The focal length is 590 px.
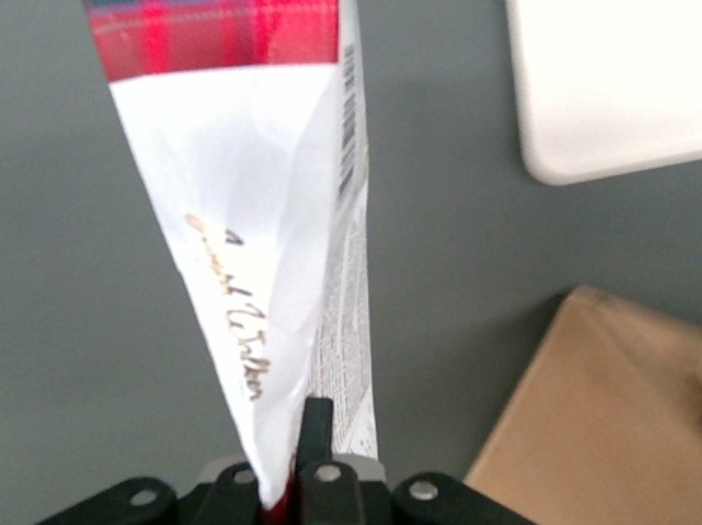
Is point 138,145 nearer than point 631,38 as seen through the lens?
Yes

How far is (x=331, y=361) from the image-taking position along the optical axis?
0.165 metres

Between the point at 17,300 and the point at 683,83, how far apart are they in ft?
2.047

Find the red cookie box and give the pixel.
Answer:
(237, 192)

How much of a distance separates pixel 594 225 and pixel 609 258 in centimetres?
3.7

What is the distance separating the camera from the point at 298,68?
10.0 cm

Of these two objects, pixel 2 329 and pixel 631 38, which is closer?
pixel 631 38

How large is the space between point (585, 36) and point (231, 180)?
0.446m

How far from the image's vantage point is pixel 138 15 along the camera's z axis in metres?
0.097

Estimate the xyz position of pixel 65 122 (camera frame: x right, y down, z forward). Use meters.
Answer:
(-0.243, -0.119, 0.487)

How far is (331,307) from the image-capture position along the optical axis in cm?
15.8

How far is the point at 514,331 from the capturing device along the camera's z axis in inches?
22.34

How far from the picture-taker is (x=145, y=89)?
10.1 cm

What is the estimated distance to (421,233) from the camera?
0.528 m

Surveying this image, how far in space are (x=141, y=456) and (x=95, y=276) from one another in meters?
0.209

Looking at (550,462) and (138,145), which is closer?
(138,145)

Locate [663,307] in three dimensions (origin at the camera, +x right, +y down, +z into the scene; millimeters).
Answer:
(295, 42, 559)

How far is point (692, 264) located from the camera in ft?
1.778
